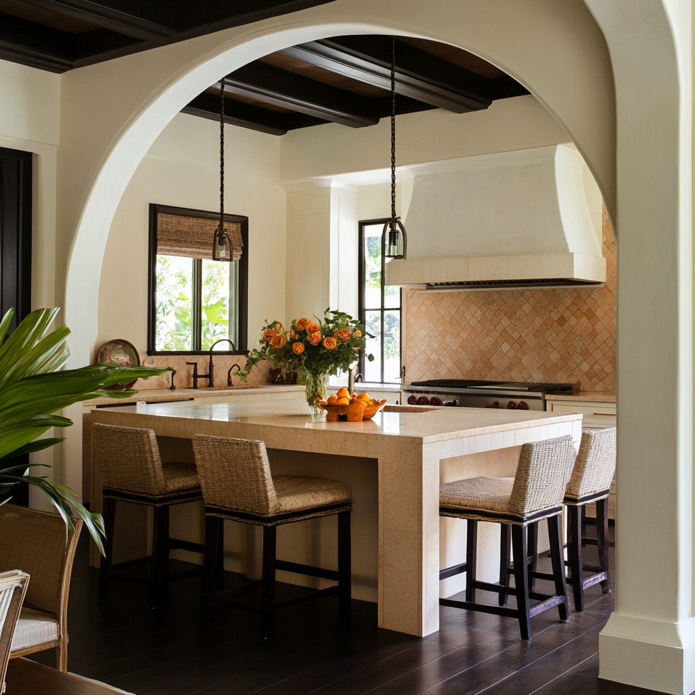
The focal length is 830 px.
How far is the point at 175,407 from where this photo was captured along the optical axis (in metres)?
5.06

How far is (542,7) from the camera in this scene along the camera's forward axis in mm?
3439

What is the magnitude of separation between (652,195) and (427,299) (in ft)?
14.3

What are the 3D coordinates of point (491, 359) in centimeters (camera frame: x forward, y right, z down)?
(707, 123, 10)

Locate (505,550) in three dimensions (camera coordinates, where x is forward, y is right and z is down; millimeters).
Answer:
(4043, 772, 994)

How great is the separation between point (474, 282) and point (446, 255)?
0.36 meters

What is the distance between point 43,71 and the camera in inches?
218

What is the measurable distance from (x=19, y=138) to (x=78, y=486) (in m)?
2.37

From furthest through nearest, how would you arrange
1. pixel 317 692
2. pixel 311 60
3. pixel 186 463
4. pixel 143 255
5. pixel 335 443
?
pixel 143 255 → pixel 311 60 → pixel 186 463 → pixel 335 443 → pixel 317 692

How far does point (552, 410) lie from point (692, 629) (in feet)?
10.00

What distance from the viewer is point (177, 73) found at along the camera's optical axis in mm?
4875

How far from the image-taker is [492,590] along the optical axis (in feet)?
12.3

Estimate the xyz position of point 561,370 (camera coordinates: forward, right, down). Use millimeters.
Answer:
(6691, 1733, 190)

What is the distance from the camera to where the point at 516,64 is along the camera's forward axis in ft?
11.5

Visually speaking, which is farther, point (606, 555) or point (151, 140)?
point (151, 140)

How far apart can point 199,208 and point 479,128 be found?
2522 millimetres

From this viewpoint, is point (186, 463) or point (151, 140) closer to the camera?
point (186, 463)

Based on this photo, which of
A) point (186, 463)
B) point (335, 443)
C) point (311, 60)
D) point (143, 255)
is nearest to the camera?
point (335, 443)

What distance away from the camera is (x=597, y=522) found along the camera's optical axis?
14.0ft

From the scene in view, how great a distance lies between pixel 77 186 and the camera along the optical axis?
5.46 metres

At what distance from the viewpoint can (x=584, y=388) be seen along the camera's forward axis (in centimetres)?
657

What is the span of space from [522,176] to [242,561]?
3.60 m

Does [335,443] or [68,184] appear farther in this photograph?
[68,184]
